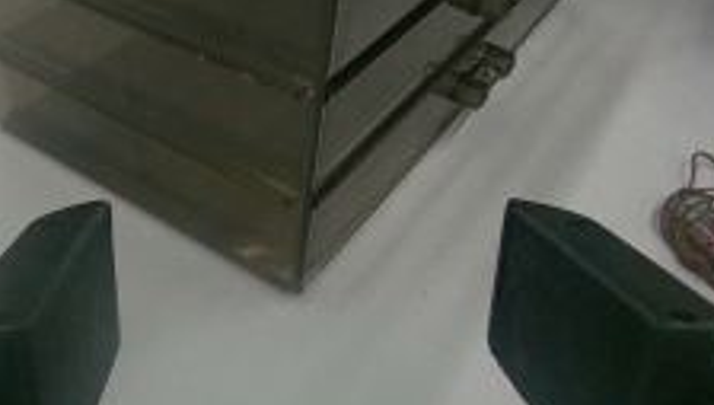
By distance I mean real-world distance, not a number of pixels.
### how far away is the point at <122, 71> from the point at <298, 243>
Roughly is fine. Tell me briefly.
Somewhere around 3 in.

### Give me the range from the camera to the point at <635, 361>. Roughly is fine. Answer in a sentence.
It's roughly 3 in from the lens.

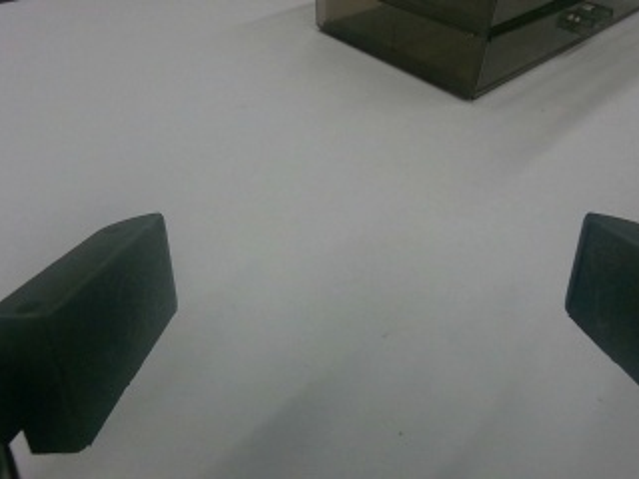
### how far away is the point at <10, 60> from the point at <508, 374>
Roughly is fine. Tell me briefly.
Somewhere around 13 in.

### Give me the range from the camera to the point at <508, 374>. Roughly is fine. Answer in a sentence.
It's roughly 5 in from the lens.

